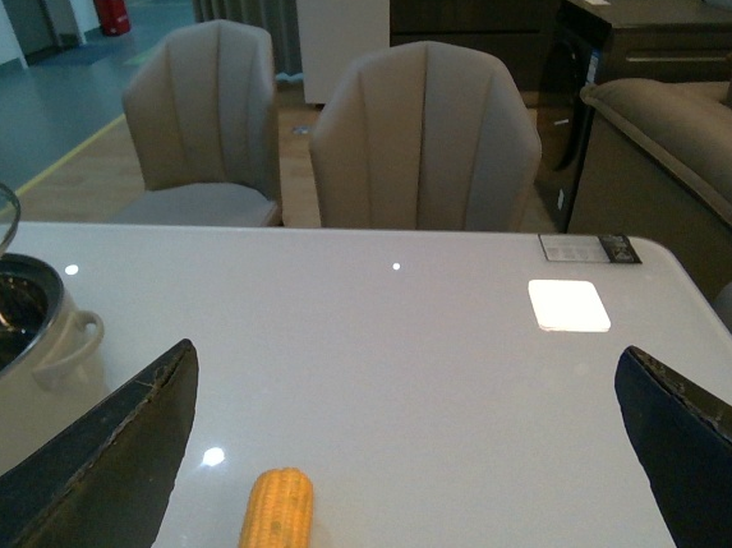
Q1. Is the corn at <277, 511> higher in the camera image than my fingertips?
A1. no

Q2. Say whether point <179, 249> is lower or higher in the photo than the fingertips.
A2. higher

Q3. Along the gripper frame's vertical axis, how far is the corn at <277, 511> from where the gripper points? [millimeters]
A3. 289 mm down

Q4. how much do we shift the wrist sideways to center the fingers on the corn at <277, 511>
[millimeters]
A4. 73 mm left

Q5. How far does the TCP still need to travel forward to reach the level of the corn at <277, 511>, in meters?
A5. approximately 0.151 m

